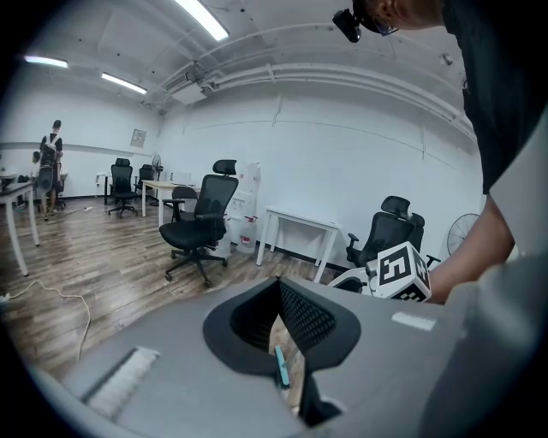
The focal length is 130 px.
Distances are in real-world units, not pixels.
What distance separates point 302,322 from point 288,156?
2070mm

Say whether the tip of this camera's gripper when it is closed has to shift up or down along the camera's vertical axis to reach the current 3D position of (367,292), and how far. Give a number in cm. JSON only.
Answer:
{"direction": "down", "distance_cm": 7.6}

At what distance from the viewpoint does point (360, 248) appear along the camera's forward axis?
169.2 cm

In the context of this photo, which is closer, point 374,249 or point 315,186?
point 374,249

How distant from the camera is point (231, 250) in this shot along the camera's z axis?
5.918ft

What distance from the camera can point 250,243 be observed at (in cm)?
182.1

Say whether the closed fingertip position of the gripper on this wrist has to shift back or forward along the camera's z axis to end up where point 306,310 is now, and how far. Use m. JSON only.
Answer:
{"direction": "back", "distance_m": 0.038}

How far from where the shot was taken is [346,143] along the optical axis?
158.9 cm

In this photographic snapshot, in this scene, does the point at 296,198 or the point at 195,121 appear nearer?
the point at 296,198

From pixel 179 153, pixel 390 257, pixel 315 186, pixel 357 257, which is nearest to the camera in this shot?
pixel 390 257

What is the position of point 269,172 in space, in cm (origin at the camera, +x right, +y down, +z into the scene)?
(-9.5, -71.0, 199.7)

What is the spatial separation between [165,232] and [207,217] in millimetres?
471

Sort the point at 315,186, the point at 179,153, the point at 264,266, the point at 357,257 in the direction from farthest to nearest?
1. the point at 179,153
2. the point at 315,186
3. the point at 264,266
4. the point at 357,257

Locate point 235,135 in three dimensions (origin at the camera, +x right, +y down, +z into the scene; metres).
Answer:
(-0.745, -1.510, 2.110)

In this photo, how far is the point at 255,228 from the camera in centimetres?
187.4

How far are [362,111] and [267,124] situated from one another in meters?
1.551

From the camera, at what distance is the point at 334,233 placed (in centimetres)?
124.4

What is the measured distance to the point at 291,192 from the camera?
1.928m

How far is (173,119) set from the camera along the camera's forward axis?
268.8 centimetres

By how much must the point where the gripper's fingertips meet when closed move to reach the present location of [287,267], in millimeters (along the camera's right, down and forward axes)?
(157, 642, 1584)

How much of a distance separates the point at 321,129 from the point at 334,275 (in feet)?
7.111

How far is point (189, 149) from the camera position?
8.256 feet

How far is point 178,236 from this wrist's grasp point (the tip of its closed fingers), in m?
1.140

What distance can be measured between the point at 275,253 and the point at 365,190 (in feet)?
5.412

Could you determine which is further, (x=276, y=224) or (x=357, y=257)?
(x=276, y=224)

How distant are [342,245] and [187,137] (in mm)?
4000

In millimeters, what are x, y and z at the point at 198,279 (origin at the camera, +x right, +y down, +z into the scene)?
(-754, 616, 1084)
